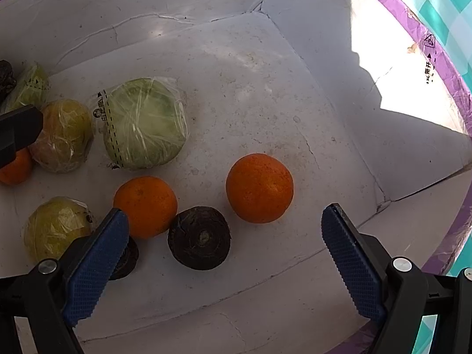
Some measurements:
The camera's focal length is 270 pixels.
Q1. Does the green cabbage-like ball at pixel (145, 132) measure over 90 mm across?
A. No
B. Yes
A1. A. No

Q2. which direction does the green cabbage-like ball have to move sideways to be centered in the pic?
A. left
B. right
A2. B. right

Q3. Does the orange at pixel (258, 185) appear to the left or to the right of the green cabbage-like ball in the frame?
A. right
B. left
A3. A. right

